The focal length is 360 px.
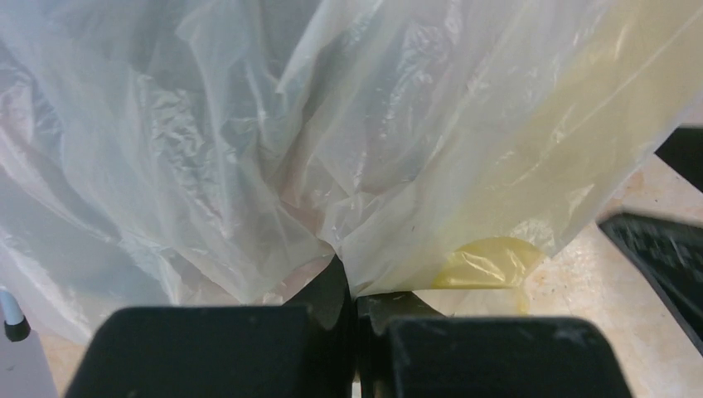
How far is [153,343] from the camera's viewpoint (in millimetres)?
32

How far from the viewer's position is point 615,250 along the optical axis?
1.017ft

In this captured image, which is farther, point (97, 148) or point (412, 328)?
point (97, 148)

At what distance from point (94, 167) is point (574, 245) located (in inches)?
13.88

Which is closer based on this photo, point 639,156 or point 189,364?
point 189,364

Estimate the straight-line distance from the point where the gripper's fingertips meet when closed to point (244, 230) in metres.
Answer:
0.052

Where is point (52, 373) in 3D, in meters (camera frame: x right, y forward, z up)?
(-0.383, 0.446, -0.219)

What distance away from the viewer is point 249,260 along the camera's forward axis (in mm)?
162

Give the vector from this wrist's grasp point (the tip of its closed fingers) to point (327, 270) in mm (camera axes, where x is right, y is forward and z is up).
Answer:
(-9, -43, -2)

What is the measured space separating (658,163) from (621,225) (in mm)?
213

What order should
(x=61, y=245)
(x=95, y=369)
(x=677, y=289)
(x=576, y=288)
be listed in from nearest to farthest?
(x=95, y=369), (x=677, y=289), (x=61, y=245), (x=576, y=288)

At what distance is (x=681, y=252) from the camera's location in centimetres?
13.3

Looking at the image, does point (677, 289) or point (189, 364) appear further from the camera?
point (677, 289)

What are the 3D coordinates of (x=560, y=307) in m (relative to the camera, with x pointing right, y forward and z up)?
(0.186, 0.324, -0.099)

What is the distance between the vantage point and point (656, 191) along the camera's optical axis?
299 mm

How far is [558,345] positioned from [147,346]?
3.6cm

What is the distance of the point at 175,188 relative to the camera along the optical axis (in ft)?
0.519

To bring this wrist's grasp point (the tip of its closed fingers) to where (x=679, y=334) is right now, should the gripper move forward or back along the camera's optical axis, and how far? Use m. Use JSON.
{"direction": "forward", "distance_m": 0.159}

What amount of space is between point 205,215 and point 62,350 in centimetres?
44.6

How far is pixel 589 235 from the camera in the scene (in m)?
0.312

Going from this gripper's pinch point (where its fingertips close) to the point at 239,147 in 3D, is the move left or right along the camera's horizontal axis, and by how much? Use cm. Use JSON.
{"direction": "left", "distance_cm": 5.2}

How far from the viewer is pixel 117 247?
17.1 cm

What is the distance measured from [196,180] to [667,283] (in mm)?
201

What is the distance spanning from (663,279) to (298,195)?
0.156 metres

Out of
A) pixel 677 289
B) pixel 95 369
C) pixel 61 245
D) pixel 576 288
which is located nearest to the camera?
pixel 95 369

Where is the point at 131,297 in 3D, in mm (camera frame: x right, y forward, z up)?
(-112, 175, -48)

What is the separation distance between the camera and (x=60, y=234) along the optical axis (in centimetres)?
16.8
